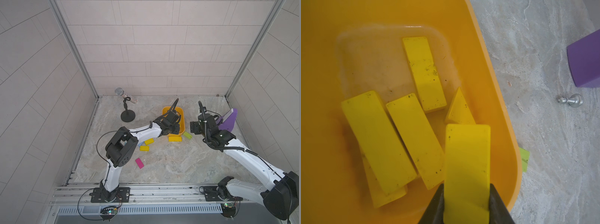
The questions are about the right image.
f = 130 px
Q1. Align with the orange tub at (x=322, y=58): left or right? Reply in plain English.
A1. Going by the photo, left.

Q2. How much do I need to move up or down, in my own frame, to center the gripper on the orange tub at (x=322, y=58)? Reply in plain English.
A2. 82 mm up relative to the gripper axis.

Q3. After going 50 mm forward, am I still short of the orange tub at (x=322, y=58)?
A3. yes

